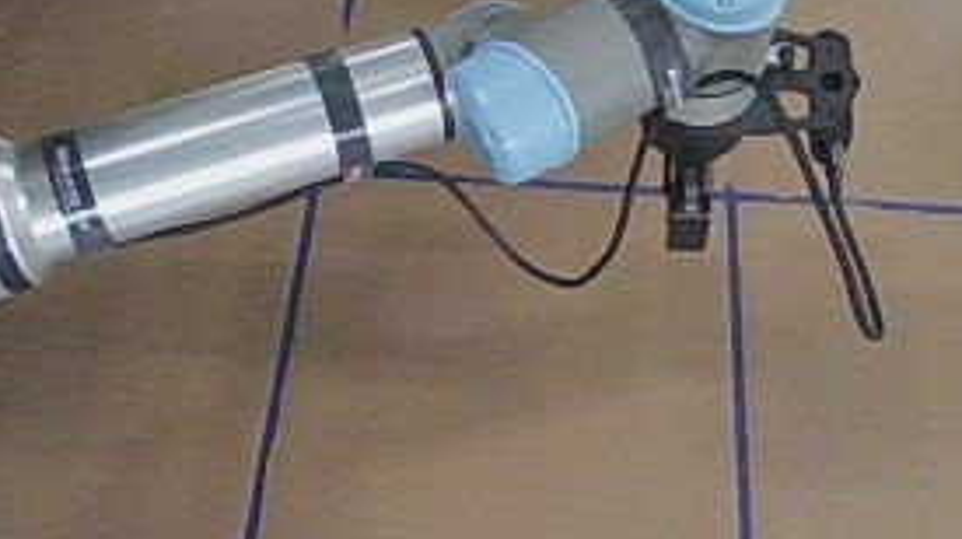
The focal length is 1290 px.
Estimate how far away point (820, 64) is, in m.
0.815
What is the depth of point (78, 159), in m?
0.751
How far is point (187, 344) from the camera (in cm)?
114.1
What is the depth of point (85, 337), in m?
1.146
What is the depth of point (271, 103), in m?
0.773
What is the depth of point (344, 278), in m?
1.182
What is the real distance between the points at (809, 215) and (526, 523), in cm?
40.8
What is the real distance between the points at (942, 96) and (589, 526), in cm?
59.3
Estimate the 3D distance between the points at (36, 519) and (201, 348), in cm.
19.4
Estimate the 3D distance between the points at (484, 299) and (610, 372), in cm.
13.3
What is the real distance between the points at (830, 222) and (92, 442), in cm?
69.3
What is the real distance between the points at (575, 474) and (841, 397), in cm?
24.4
